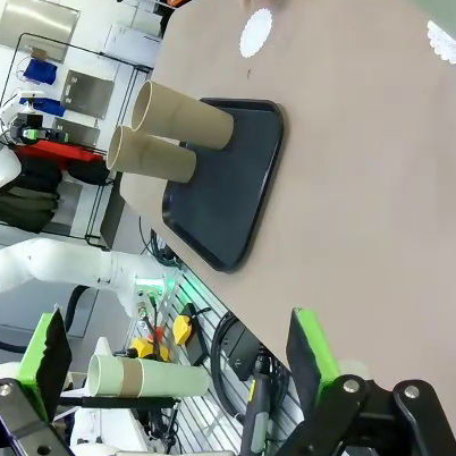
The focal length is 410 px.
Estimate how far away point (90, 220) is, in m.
4.50
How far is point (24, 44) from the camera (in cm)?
388.0
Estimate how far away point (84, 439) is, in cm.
131.3
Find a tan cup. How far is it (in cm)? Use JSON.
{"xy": [163, 111], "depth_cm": 61.7}
